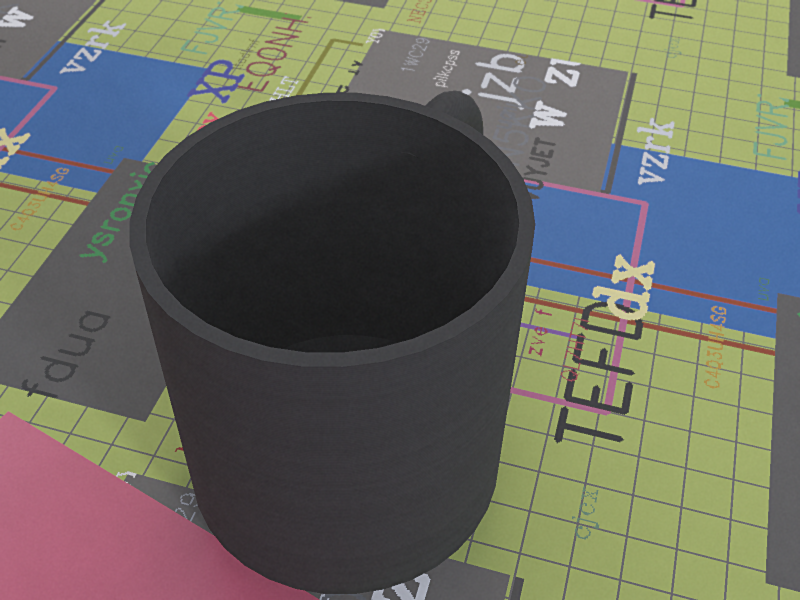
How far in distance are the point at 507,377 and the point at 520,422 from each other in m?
0.057

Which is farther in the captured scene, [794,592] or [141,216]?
[794,592]

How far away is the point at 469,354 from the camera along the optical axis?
6.75 inches

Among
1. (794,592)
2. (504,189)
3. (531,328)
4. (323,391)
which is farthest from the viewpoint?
(531,328)

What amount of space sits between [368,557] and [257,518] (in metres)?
0.025

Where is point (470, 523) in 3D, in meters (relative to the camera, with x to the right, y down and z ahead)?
(0.016, 0.051, 0.223)

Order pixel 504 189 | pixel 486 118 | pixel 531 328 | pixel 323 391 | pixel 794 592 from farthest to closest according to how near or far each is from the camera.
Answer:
pixel 486 118
pixel 531 328
pixel 794 592
pixel 504 189
pixel 323 391

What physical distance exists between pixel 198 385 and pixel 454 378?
0.046m

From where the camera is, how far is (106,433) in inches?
9.72

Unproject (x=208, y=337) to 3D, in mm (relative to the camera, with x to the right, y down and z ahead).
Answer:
(-32, 6, 163)

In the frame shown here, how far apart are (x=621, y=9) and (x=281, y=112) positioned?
0.738 ft

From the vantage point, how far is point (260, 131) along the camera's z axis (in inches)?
8.23

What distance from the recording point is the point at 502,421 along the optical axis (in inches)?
8.29

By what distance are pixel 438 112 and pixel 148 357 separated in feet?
0.361

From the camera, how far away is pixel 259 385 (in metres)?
0.165

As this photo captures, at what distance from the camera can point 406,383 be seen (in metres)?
0.167

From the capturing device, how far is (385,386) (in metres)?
0.165

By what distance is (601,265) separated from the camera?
290 mm

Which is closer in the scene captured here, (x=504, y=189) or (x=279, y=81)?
(x=504, y=189)

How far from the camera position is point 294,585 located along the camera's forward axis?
0.714ft

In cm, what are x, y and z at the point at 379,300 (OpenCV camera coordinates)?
(-0.5, 0.0, 25.3)

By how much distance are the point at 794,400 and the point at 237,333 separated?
14.5cm
